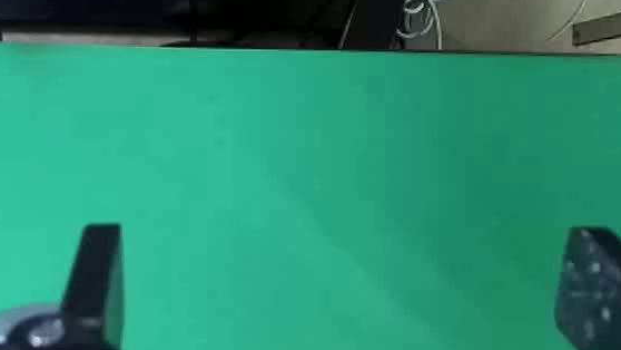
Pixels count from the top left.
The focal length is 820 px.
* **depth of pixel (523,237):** 0.49 m
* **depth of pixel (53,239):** 0.41 m
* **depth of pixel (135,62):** 0.42 m
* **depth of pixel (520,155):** 0.49 m
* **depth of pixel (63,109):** 0.41 m
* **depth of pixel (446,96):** 0.47 m
